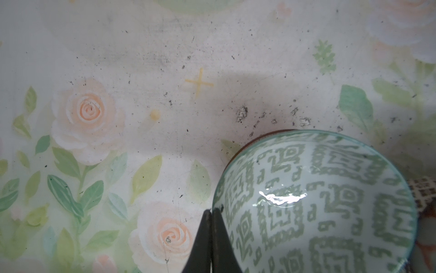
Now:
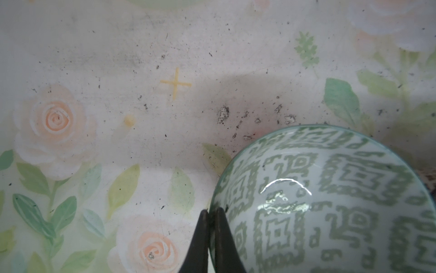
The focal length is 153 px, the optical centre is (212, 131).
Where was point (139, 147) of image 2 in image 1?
[162, 139]
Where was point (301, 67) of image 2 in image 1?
[318, 73]
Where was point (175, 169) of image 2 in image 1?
[194, 162]
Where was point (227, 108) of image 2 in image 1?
[245, 108]
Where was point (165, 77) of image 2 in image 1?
[189, 77]
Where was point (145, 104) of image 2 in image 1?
[170, 101]
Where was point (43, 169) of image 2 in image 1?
[75, 154]
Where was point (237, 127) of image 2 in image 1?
[254, 126]
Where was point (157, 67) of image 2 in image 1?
[183, 67]
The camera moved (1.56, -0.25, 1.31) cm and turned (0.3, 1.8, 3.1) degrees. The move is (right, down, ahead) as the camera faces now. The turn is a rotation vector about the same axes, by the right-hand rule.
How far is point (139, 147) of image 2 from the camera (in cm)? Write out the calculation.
Same point in image 1: (162, 139)
Lens distortion: small
Corrected for the turn = (162, 139) rotated by (-0.3, -1.8, -3.1) degrees = (157, 143)
Shift in x = 157 − 139 = 18 px
Pixels from centre = 157 − 212 = -55 px
Depth = (focal length × move right − pixels from centre × move ahead) / shift = (153 × 1.56 − (-55) × 1.31) / 18 = (238.68 − (-72.05)) / 18 = 310.73 / 18 = 17.3 cm
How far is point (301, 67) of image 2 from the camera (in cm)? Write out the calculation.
Same point in image 1: (318, 73)
Lens distortion: small
Corrected for the turn = (318, 73) rotated by (-0.3, -1.8, -3.1) degrees = (308, 70)
Shift in x = 308 − 301 = 7 px, too small to triangulate
Estimated depth ≈ 15.8 cm
